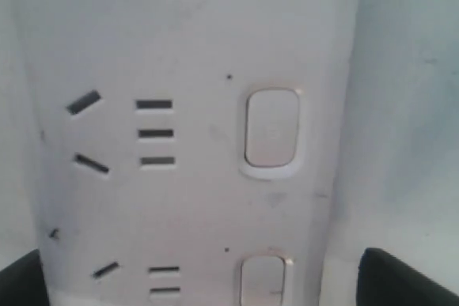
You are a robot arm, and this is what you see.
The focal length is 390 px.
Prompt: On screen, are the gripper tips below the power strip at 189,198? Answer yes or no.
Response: Yes

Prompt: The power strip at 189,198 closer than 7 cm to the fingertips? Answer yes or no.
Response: Yes

